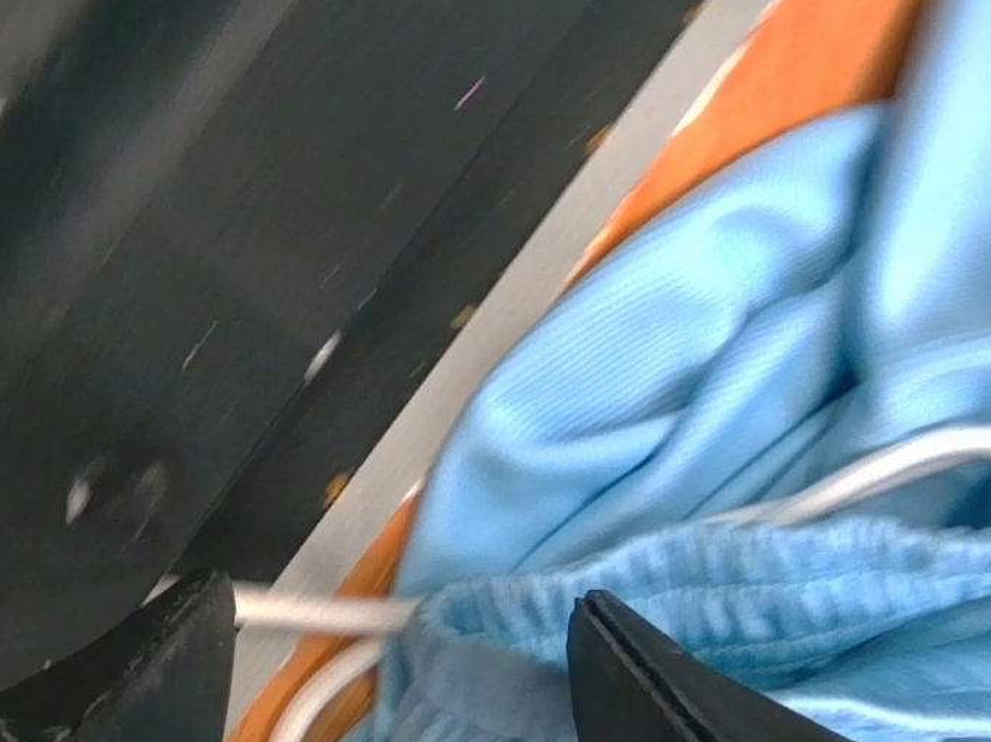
Operator: Does the white drawstring at <330, 615> lie left or right of the jaws?
Robot: left
Operator: Does the waistband at <713, 599> lie left or right of the jaws?
Robot: right
Operator: Along the approach direction, how far must the gripper still advance to reach the white drawstring at <330, 615> in inches?
Robot: 0.5
